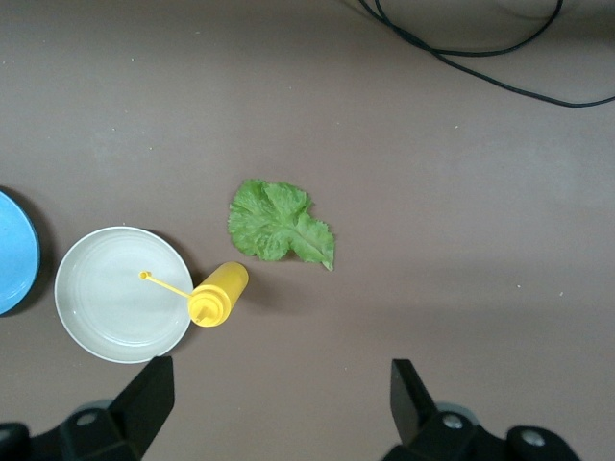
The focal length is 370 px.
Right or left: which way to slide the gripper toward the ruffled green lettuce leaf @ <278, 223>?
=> left
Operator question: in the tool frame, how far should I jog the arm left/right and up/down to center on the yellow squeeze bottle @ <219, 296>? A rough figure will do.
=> 9 cm left, 4 cm down
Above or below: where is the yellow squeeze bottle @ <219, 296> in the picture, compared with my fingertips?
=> above
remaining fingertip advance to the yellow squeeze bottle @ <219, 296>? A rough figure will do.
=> 24 cm
